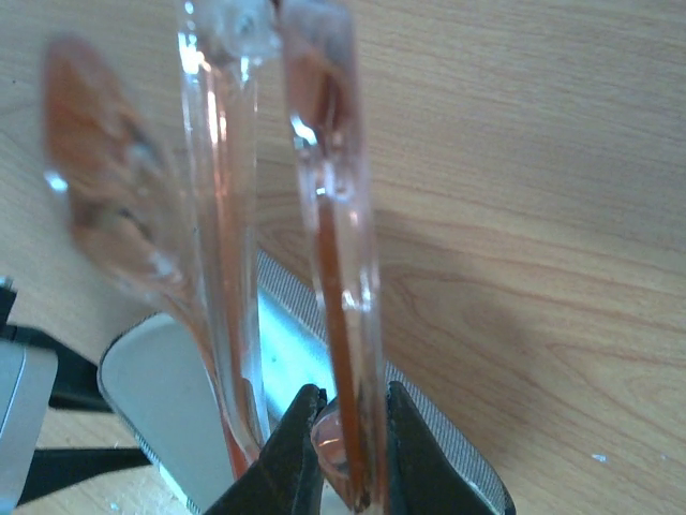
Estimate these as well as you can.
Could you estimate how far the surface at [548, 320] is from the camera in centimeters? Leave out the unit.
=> 16.9
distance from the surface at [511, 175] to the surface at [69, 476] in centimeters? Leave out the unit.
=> 21.5
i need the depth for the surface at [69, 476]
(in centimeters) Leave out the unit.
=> 16.0
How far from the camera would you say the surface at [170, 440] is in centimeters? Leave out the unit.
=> 15.1
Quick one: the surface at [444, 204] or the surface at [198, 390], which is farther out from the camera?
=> surface at [444, 204]
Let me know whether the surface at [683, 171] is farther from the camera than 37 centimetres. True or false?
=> false
